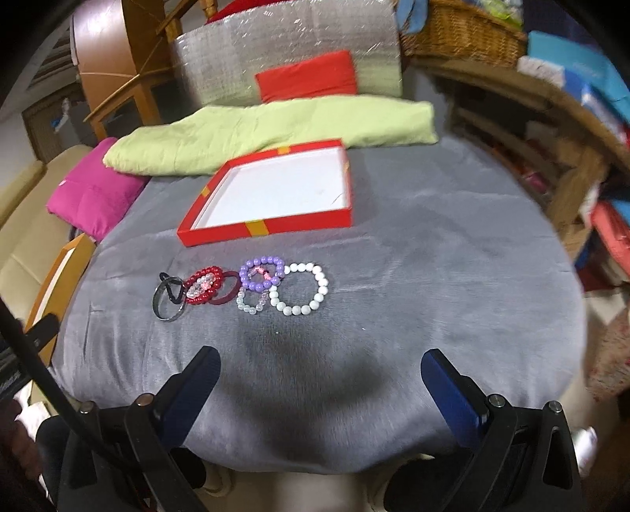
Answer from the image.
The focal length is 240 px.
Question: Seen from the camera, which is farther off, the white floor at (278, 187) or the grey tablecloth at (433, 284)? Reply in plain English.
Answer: The white floor, by depth.

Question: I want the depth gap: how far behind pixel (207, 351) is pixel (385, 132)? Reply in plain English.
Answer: It's 35.6 cm farther away.

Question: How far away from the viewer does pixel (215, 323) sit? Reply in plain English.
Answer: Roughly 25.4 cm.

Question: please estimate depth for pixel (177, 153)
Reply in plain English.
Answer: 47.4 cm or so.

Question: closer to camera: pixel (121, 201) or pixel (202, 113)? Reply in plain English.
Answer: The closer one is pixel (121, 201).

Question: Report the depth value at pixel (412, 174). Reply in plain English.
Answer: It's roughly 39.7 cm from the lens.

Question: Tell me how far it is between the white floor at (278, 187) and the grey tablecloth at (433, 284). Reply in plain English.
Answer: I get 30.4 cm.

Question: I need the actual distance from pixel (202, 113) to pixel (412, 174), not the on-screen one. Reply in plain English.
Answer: It comes to 75.9 cm.

